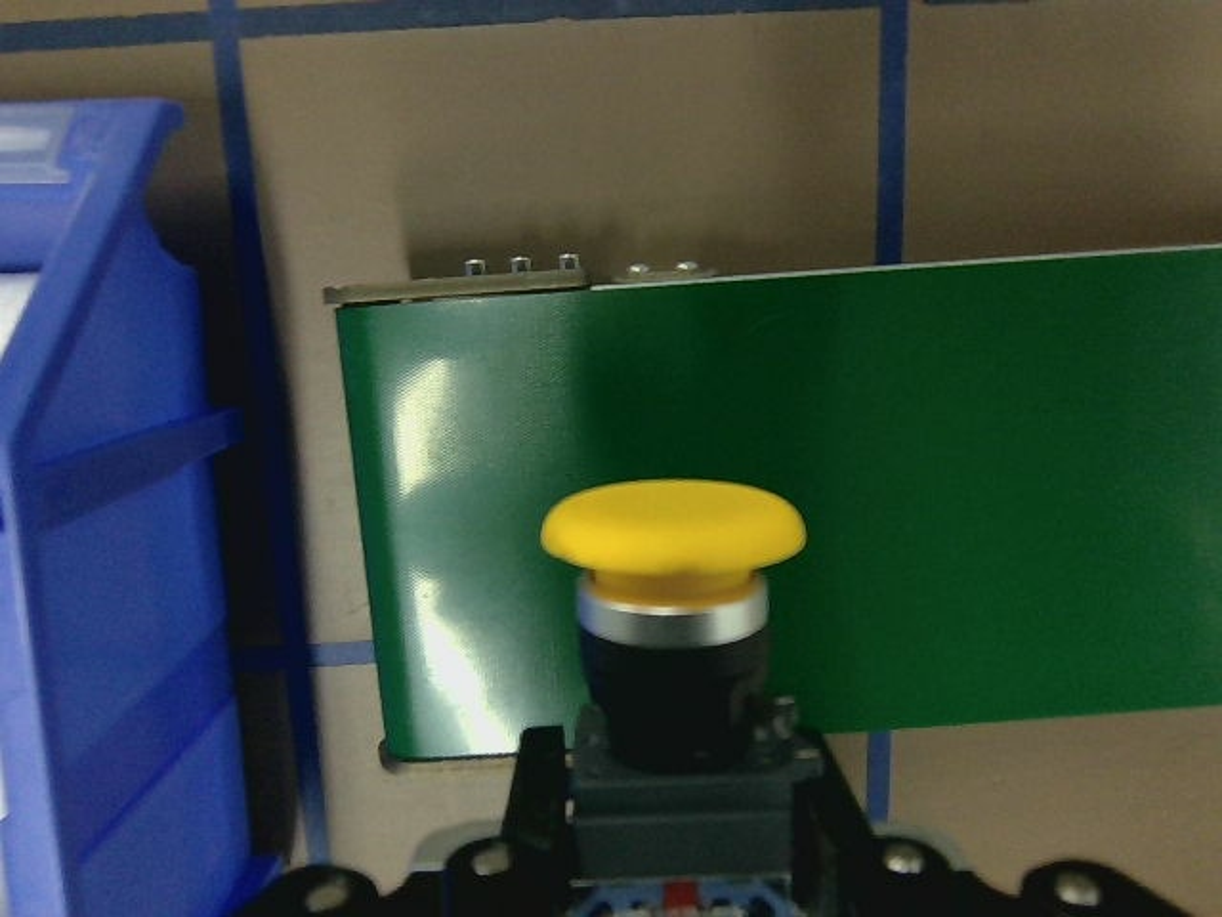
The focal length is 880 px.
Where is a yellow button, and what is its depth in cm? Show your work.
Pixel: (659, 543)
Endpoints: (543, 542), (804, 542)
Size in the image = 804 − 543 = 261 px
Real size ≈ 4.7 cm
Depth = focal length × real size / size in the image = 880 × 4.7 / 261 = 15.8 cm
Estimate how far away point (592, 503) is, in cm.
16.1
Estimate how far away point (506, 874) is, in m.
0.109
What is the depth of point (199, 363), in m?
0.318
